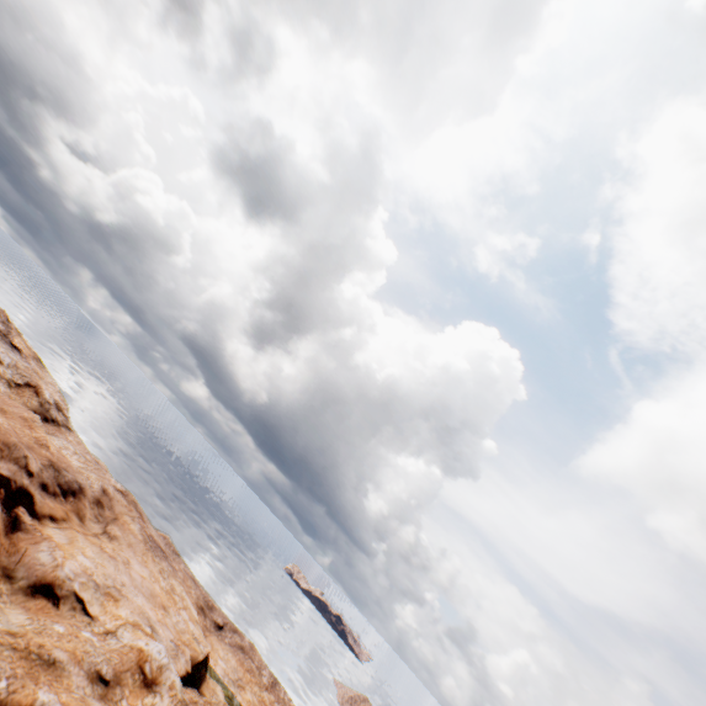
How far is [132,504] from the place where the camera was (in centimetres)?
3480

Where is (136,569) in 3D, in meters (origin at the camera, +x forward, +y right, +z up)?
(29.41, -16.30, -16.20)

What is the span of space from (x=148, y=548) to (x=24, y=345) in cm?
2165

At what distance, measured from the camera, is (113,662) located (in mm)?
19664

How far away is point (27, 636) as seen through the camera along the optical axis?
56.4 ft

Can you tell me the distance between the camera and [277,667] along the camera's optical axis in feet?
242

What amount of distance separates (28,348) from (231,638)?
35.5 m

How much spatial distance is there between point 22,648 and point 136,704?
6.48 metres

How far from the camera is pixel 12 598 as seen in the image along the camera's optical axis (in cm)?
1921

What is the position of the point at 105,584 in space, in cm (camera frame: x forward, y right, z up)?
(2435, -1542, -1434)

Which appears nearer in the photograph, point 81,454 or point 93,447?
point 81,454

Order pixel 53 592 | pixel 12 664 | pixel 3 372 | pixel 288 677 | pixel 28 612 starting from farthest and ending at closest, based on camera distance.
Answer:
1. pixel 288 677
2. pixel 3 372
3. pixel 53 592
4. pixel 28 612
5. pixel 12 664

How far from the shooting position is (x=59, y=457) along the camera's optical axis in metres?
26.8

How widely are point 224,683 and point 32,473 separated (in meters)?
25.4

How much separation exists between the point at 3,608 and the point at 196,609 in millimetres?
23640

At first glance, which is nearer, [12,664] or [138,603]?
[12,664]

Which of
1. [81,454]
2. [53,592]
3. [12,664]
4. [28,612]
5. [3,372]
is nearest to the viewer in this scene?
[12,664]

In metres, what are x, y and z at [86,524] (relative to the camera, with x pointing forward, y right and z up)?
(27.85, -19.02, -12.17)

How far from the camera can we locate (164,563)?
1384 inches

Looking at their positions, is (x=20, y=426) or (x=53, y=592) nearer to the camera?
(x=53, y=592)

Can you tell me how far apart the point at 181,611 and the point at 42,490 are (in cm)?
1578

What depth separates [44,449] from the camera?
2569 centimetres

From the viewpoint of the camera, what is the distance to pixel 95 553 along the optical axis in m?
25.9
